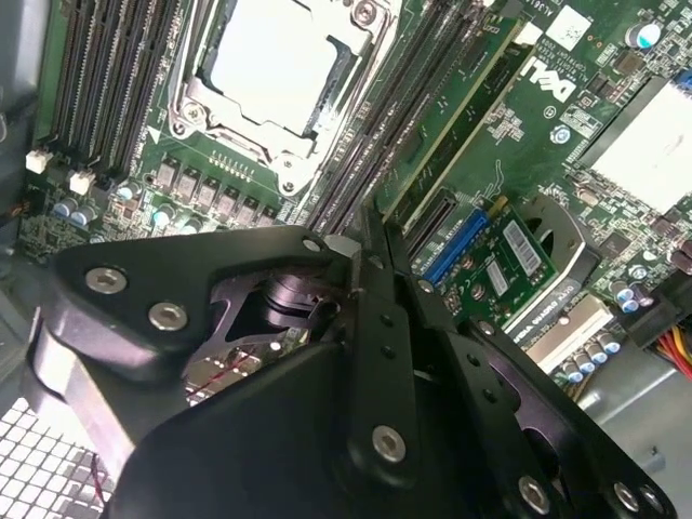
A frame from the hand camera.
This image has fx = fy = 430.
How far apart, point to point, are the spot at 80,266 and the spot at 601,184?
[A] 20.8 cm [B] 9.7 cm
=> A
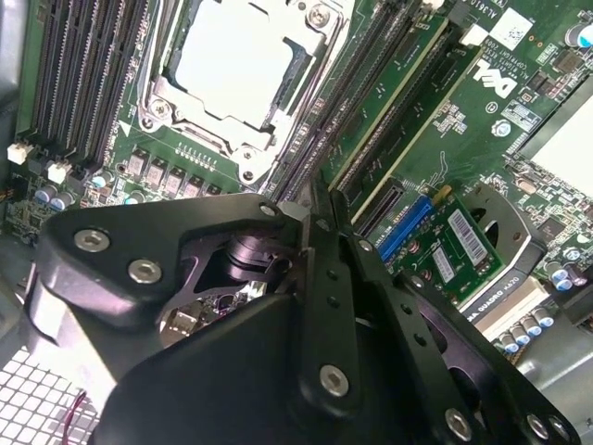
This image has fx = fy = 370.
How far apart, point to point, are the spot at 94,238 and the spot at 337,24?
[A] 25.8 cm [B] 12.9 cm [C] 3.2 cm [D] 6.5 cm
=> B
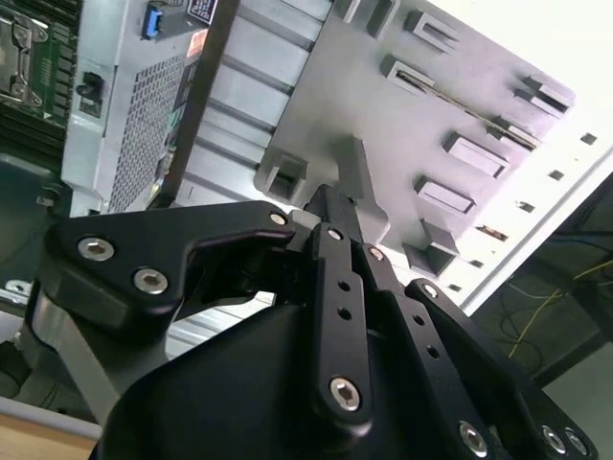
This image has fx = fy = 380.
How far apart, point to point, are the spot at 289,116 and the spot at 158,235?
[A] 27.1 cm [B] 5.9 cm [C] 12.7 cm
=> A
